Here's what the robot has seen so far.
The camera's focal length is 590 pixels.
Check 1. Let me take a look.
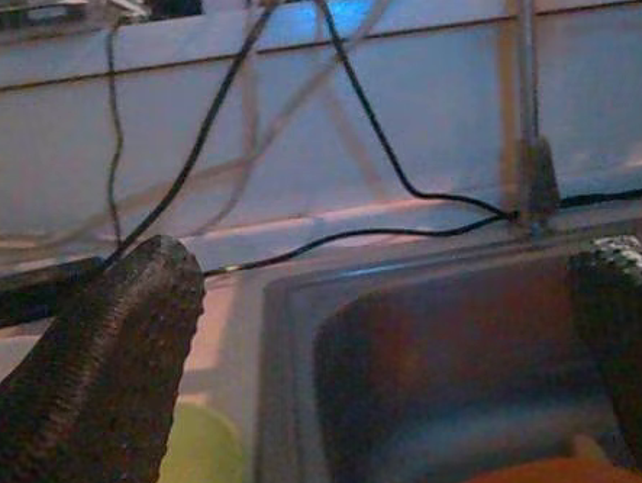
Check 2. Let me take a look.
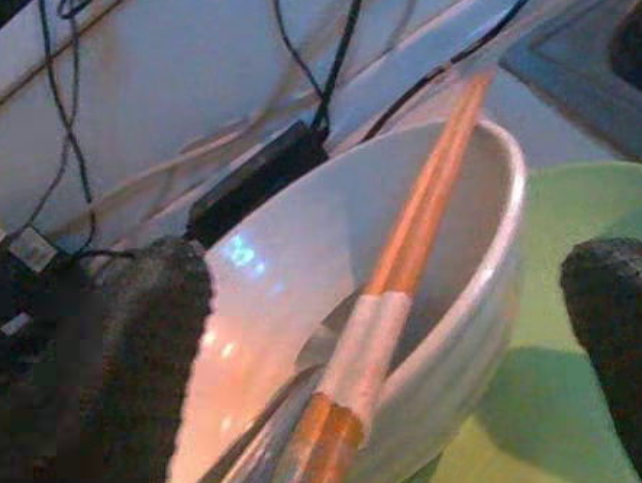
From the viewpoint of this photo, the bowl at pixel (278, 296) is 23.5 cm away.
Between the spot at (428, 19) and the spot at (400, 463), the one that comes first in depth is the spot at (400, 463).
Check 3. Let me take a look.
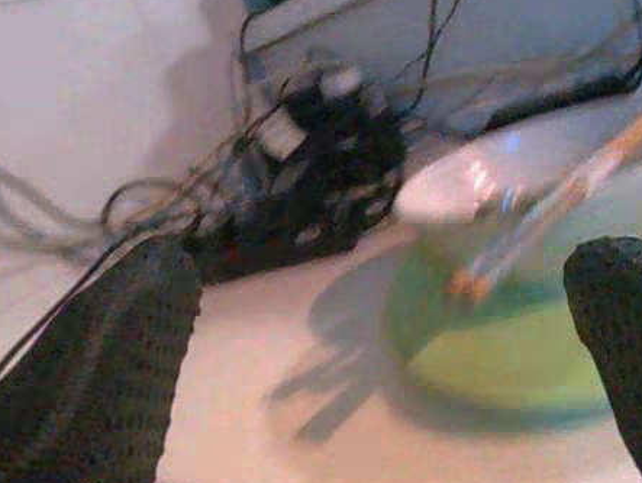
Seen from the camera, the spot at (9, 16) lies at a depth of 62.0 cm.
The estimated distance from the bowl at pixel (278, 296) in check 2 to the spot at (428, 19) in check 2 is 32.9 cm.
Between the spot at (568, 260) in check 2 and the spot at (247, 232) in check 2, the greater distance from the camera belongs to the spot at (247, 232) in check 2.
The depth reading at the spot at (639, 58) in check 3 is 54.1 cm.
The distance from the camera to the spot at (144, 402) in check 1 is 7.9 cm.
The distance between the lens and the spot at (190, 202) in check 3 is 75.2 cm.
